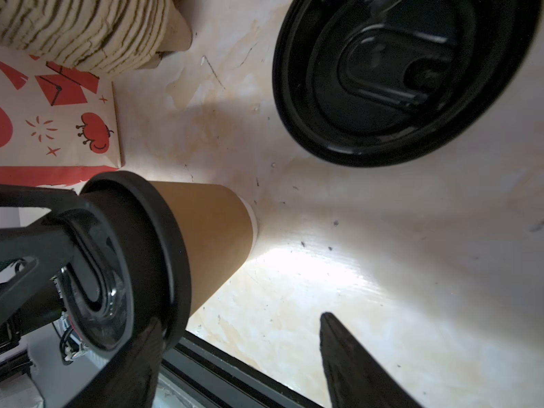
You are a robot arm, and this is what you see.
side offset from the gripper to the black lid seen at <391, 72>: Right 6.7cm
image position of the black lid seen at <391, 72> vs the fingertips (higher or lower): Higher
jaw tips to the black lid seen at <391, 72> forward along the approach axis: 5.5cm
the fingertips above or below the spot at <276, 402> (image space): Above
